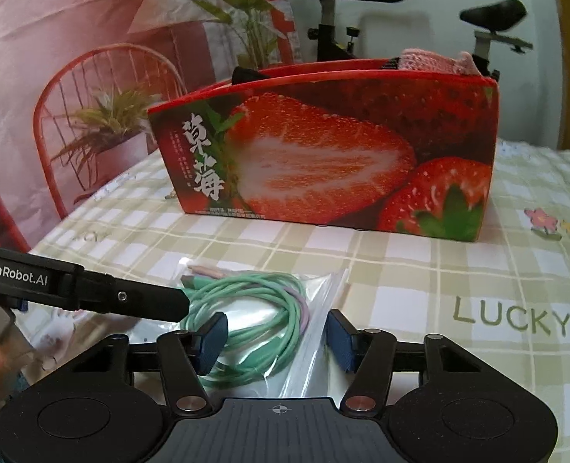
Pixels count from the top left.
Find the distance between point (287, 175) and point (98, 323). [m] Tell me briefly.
Between point (287, 175) and point (98, 323), the distance is 0.21 metres.
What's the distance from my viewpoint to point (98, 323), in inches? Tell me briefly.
The depth of point (98, 323) is 8 inches.
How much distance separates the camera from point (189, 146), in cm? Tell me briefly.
From the viewpoint of this photo, point (189, 146) is 26 centimetres away.
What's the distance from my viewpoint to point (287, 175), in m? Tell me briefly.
Along the camera's viewing axis, point (287, 175) is 0.24 metres out.
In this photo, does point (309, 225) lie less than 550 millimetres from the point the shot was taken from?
Yes
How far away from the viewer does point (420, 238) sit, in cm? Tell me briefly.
From the lens, point (420, 238) is about 22 centimetres away.
